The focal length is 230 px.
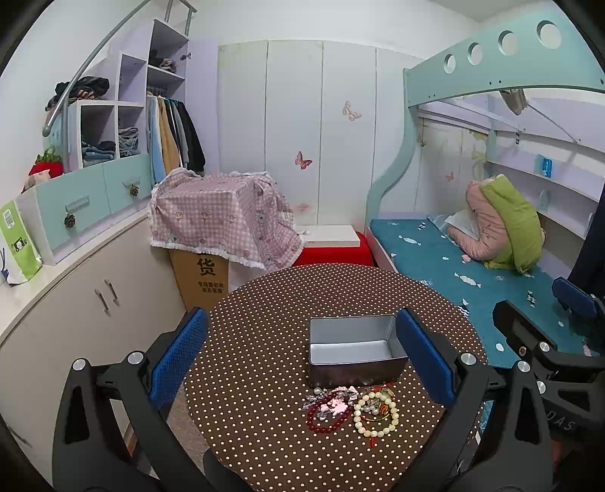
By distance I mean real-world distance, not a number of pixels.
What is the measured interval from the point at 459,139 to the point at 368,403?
1998 millimetres

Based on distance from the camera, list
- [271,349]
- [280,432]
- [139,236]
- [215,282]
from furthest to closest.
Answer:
[215,282] > [139,236] > [271,349] > [280,432]

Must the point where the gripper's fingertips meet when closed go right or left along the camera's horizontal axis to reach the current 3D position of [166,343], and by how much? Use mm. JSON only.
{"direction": "left", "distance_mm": 54}

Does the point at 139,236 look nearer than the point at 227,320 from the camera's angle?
No

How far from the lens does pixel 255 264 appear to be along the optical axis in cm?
100.6

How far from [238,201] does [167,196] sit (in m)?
0.375

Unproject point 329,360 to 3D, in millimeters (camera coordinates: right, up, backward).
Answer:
(45, -193, -346)

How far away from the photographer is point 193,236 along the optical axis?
3.440 feet

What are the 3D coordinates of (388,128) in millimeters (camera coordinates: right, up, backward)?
(632, 845, -1474)

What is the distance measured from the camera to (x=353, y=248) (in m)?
1.495

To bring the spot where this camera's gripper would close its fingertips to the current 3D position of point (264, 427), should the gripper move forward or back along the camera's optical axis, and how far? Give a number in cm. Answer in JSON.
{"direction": "forward", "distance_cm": 10.6}

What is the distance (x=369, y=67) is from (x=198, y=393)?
6.291ft

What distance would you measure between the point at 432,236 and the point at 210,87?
74.91 inches

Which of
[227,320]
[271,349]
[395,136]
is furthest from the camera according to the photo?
[395,136]

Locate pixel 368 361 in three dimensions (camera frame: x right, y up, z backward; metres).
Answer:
(0.086, -0.156, -0.269)

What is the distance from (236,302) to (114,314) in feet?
2.143

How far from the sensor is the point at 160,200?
0.974 m

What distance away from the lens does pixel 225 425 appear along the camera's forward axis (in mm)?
233

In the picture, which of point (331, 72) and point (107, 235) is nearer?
point (107, 235)

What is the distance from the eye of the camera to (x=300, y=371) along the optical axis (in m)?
0.330

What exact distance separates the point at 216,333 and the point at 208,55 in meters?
1.776

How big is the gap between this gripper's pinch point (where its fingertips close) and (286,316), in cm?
34.2

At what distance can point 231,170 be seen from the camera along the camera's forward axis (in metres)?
1.612

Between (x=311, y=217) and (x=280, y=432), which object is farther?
(x=311, y=217)

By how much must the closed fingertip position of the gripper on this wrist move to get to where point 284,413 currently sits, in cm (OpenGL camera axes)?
(-2.5, -20.1, -12.8)

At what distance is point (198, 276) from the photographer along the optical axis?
1167 millimetres

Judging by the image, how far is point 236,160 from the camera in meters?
1.584
